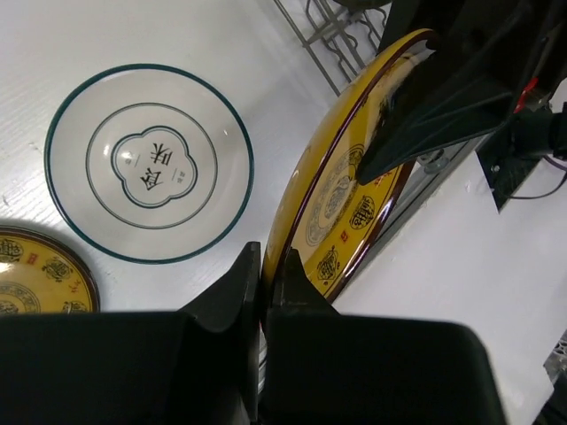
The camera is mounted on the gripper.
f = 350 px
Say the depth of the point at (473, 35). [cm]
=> 13.0
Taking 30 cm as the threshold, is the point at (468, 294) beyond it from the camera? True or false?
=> True.
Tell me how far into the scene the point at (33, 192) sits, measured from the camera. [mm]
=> 293
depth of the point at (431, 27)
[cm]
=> 14.7
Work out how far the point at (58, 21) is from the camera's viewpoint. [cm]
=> 28.6
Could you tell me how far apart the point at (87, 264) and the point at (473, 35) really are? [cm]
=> 33.4
